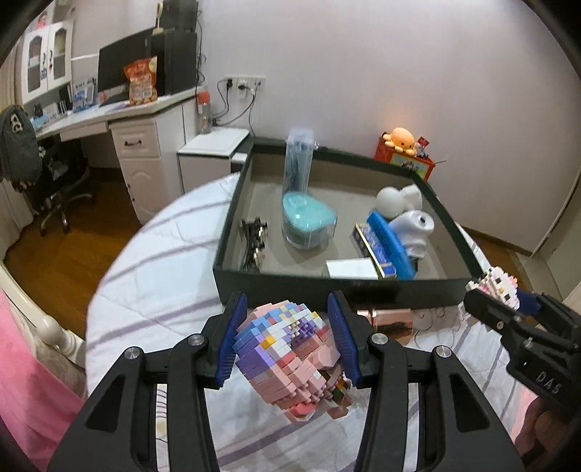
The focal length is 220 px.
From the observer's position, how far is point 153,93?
0.717 m

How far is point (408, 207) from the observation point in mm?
278

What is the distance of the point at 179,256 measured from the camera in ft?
0.701

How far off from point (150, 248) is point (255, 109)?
4.048ft

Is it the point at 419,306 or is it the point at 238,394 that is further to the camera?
the point at 419,306

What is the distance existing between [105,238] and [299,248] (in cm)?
140.5

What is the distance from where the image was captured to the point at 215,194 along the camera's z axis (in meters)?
0.296

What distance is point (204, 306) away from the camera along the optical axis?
181 millimetres

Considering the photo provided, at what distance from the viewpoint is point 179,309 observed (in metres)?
0.174

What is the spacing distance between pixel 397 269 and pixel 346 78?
121.2 cm

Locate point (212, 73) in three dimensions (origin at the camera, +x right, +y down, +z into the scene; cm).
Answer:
(-42.8, -98.1, 100.6)

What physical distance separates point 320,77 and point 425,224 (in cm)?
117.0

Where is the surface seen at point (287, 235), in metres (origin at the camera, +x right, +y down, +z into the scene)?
(0.003, -0.004, 0.243)

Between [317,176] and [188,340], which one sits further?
[317,176]

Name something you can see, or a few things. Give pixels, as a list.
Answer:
- dark box [326,286]

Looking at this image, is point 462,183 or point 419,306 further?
point 462,183

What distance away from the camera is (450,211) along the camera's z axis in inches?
57.18

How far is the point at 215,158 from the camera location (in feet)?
3.341
